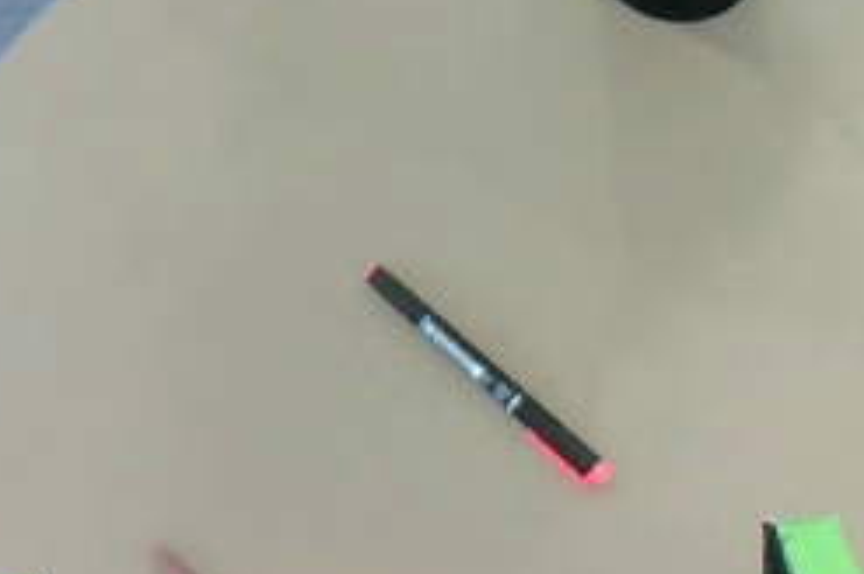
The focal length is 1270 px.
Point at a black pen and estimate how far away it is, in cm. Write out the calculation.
Position in the image: (512, 397)
Edge pixels: (368, 275), (607, 485)
Apparent size = √((607 − 368)² + (485 − 275)²) = 318 px
Real size ≈ 13.6 cm
Distance from the camera = focal length × real size ÷ apparent size = 1270 × 13.6 ÷ 318 = 54.3 cm
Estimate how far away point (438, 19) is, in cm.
60.4
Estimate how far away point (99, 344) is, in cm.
55.3
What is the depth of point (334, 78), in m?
0.596
